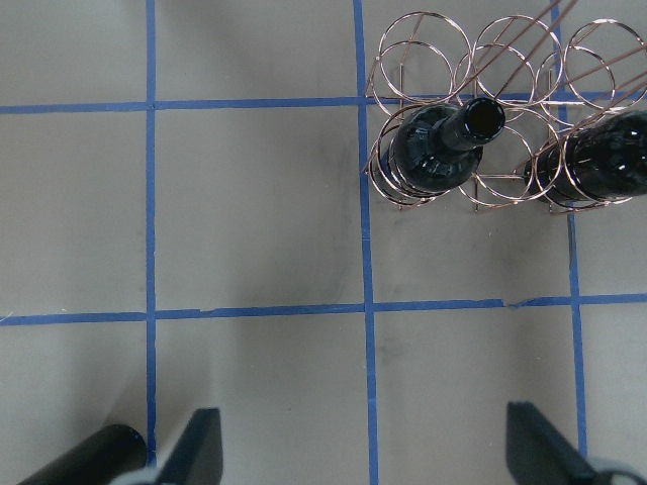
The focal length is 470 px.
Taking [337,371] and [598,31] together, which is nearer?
[337,371]

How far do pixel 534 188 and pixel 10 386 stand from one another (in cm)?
61.9

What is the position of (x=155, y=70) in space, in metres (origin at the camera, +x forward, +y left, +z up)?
(0.537, 0.201, 0.195)

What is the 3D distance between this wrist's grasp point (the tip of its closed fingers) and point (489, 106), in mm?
206

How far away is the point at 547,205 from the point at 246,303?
365mm

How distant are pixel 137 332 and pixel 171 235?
4.49 inches

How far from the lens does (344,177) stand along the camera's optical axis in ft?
1.76

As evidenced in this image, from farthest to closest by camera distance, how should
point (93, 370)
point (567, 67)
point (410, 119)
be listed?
point (567, 67)
point (93, 370)
point (410, 119)

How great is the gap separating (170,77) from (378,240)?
305mm

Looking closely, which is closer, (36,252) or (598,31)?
(36,252)

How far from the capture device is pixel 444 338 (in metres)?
0.53

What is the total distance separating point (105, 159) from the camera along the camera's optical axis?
53.0 centimetres

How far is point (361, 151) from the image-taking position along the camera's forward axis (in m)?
0.54

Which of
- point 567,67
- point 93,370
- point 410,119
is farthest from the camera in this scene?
point 567,67

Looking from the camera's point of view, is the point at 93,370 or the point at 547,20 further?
the point at 547,20

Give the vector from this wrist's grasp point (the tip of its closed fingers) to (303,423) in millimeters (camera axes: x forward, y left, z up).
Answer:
(360, 39, -145)

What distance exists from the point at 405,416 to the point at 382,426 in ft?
0.09

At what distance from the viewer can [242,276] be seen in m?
0.53

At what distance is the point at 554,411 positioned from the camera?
529mm

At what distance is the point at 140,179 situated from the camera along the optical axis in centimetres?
53.0

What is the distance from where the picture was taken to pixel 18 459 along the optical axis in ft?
1.67

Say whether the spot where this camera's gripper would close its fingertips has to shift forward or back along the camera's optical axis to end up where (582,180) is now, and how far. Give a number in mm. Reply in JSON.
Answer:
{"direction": "forward", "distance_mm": 260}

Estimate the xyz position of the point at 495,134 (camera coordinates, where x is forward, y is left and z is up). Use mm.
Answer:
(285, -101, 64)

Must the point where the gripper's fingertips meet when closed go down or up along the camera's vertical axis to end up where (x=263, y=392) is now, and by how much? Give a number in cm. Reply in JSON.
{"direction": "down", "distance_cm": 11.1}

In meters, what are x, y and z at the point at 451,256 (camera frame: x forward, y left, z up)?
(0.535, -0.140, -0.019)

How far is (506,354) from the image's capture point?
0.53 m

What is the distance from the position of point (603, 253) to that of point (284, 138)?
0.39 m
